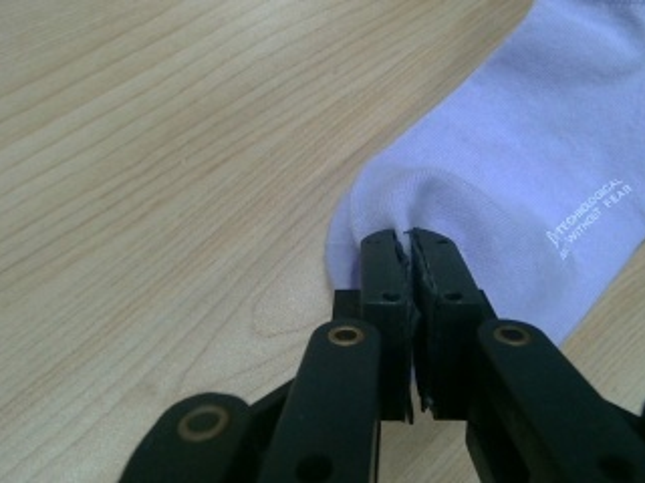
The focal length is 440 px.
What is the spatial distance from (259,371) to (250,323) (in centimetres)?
1.5

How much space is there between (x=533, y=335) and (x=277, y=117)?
0.13 metres

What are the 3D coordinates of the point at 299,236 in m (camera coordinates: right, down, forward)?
(-0.008, -0.002, 0.153)

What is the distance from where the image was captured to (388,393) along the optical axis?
0.08m

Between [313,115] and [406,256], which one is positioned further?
[313,115]

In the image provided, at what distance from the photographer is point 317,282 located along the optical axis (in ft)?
0.48

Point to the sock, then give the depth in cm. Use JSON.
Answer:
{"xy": [555, 151], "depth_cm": 16.0}

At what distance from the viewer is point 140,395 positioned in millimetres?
135

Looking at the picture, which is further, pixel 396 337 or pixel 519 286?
pixel 519 286

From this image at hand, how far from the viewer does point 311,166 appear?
163mm

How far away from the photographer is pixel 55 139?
0.548ft

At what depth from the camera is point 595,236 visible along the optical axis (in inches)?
5.72

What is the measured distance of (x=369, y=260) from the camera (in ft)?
0.30

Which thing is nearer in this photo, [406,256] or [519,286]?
[406,256]

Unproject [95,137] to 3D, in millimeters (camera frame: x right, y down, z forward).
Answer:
(-83, -38, 167)

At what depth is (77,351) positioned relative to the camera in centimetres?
14.0

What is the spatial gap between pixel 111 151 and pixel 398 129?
0.349ft

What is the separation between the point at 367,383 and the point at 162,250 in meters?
0.11
